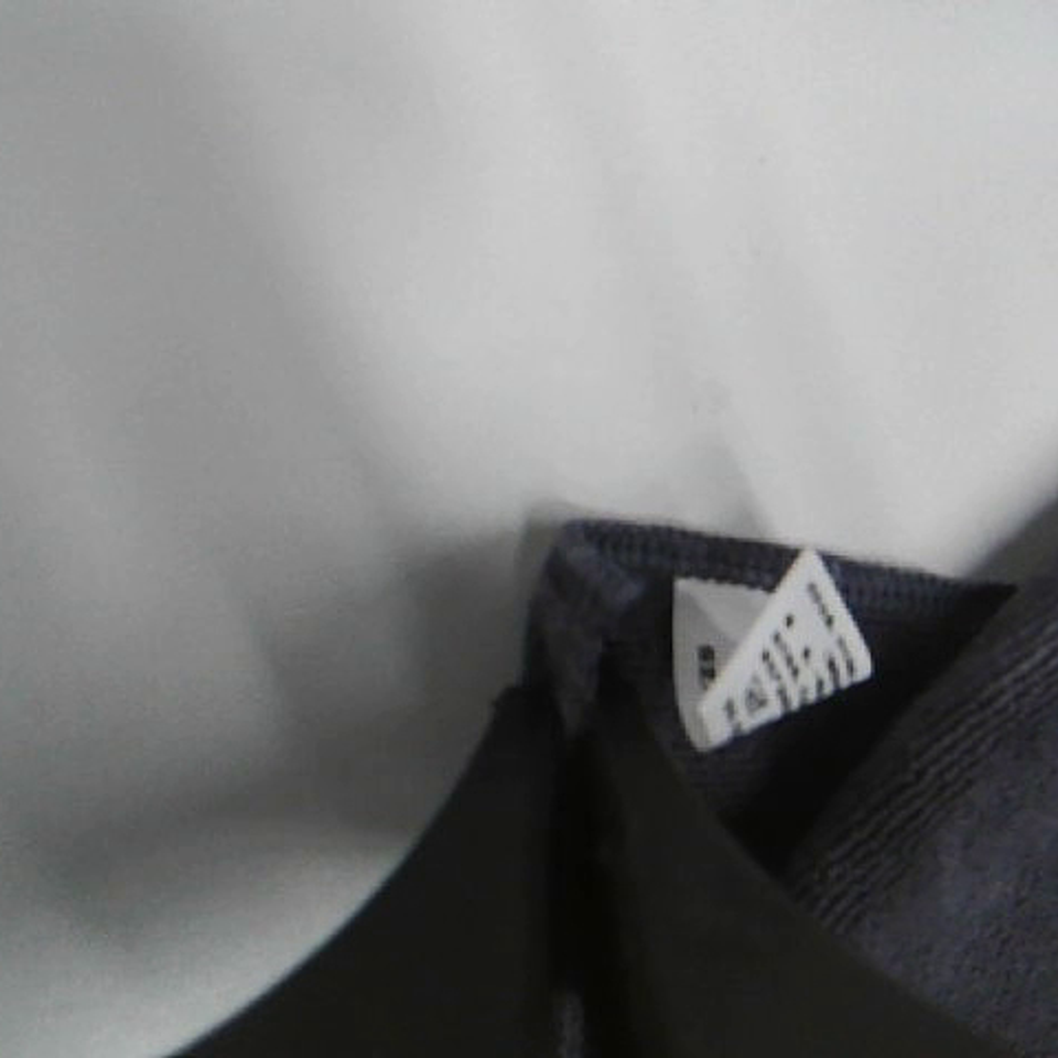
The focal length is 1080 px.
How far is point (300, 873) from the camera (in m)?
0.122
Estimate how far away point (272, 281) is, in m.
0.117
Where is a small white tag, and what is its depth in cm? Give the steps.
Position in the image: (814, 651)
Edge pixels: (730, 585), (787, 712)
Span in pixels = √((787 − 730)² + (712 − 585)²) = 139 px
True span ≈ 1.8 cm
Depth = focal length × true span / span in pixels = 1080 × 1.8 / 139 = 14.0 cm
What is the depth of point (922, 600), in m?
0.150
